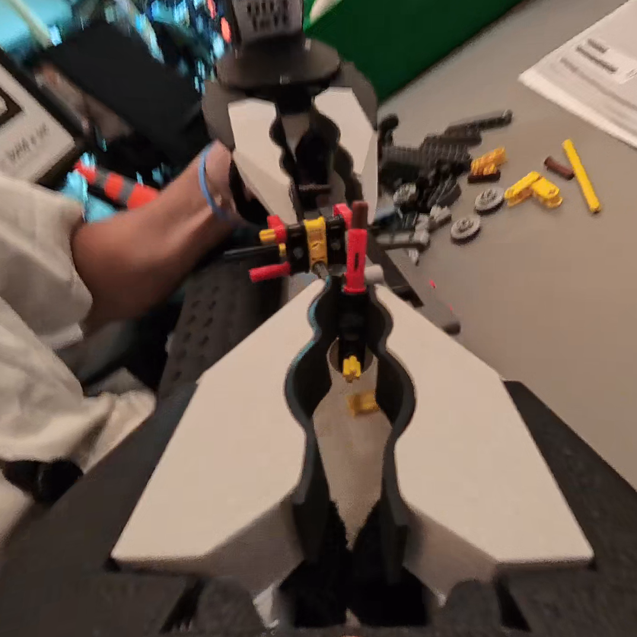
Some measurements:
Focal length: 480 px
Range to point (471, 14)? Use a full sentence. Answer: The range from the camera to point (471, 14) is 0.468 meters.
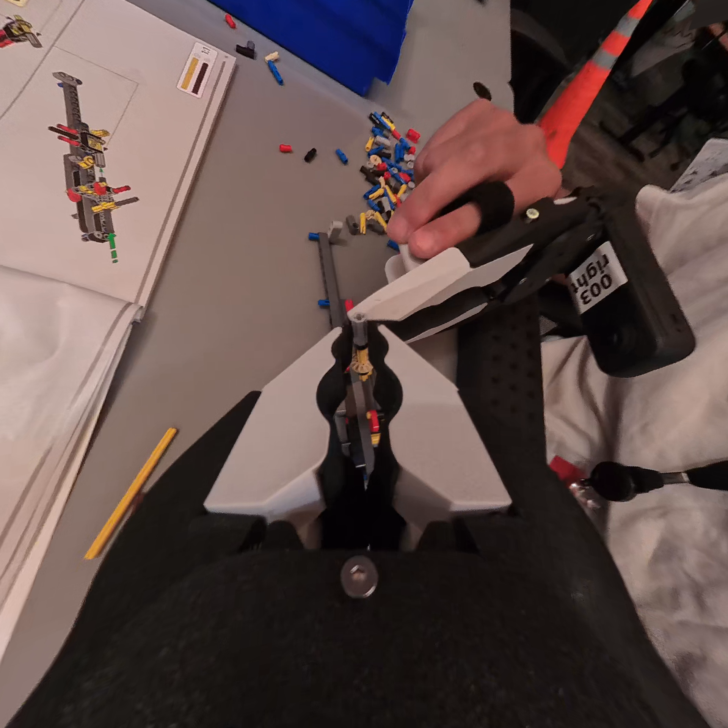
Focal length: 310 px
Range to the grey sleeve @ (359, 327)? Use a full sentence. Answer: The range from the camera to the grey sleeve @ (359, 327) is 0.149 meters.
